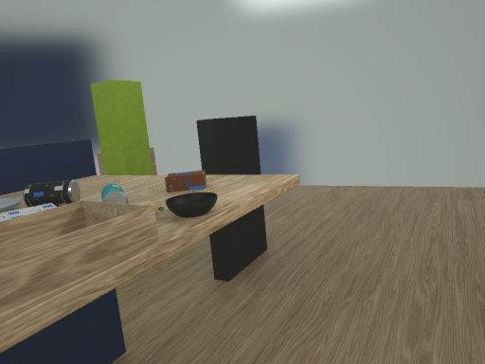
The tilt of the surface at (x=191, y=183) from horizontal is 90 degrees.
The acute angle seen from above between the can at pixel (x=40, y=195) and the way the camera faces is 88 degrees.
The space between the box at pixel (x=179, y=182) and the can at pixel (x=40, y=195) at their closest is 23.2 centimetres.
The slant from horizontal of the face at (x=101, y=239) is 90 degrees.
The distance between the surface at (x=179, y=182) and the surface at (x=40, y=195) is 35.5 centimetres.
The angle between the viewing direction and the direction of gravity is 80 degrees.
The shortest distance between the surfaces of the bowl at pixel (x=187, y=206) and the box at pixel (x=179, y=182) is 21.4 centimetres.
